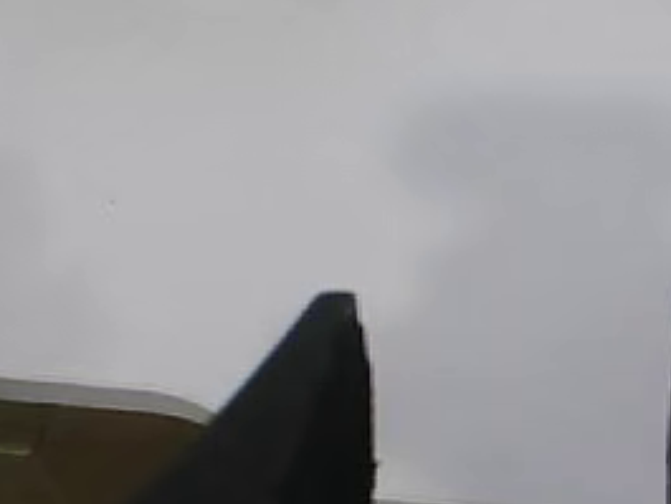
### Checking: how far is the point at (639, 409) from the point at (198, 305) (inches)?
about 5.2 inches

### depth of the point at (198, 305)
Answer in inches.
about 14.9 inches

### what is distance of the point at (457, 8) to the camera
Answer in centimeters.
about 42.9 centimeters

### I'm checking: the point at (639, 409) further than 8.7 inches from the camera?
yes

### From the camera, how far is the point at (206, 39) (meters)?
about 0.429 meters

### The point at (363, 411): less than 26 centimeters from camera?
yes

